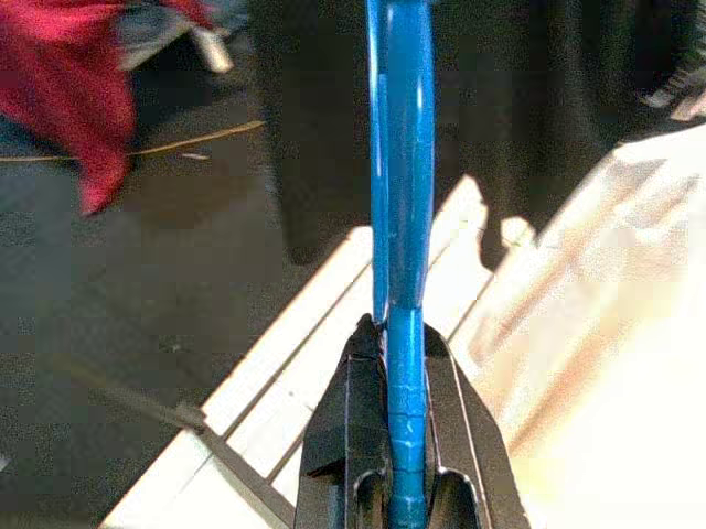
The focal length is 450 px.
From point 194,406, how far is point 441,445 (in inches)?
33.06

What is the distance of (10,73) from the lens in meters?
1.010

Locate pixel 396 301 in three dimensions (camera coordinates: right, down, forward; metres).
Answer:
(0.007, 0.007, 0.079)

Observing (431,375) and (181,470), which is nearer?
(431,375)

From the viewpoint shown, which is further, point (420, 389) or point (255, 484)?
point (255, 484)

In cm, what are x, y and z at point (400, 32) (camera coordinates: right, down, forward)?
(0.7, -3.4, 6.6)

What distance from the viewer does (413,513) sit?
2.76 inches

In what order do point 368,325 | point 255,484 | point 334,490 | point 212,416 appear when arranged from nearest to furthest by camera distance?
point 334,490 < point 368,325 < point 255,484 < point 212,416

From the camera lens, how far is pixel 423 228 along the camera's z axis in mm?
72

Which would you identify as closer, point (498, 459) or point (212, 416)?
point (498, 459)

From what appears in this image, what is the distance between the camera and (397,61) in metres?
0.066

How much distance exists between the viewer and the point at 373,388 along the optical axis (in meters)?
0.077

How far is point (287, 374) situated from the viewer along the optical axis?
2.703 feet

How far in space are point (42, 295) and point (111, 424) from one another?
14.00 inches

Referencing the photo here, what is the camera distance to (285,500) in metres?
0.626

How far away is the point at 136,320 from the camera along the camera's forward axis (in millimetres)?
906

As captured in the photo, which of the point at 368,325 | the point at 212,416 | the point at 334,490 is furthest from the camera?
the point at 212,416

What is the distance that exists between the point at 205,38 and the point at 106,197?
0.495 m

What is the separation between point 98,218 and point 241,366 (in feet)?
1.763

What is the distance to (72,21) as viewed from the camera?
87.6 cm

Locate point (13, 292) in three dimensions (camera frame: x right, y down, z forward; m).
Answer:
(-0.751, 0.071, 0.966)

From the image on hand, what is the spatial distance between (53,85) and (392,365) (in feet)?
3.737

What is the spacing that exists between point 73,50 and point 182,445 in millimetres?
803
